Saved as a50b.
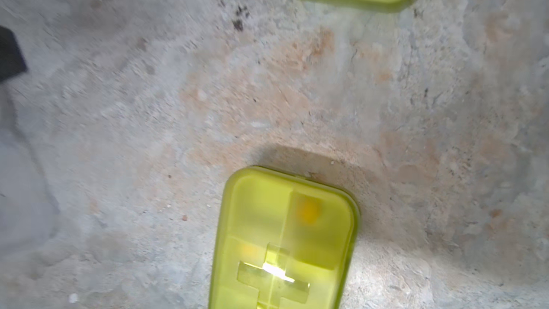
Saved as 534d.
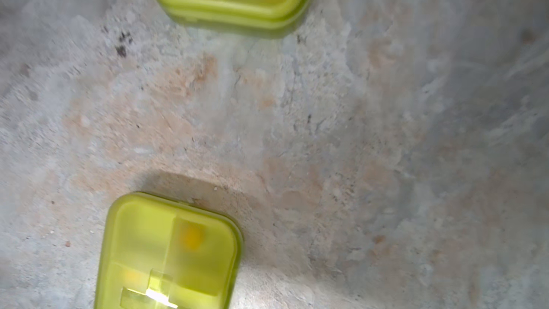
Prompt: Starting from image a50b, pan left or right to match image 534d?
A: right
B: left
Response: A: right

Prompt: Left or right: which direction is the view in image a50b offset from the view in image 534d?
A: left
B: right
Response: A: left

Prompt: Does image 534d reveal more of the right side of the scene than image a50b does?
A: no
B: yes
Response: B: yes

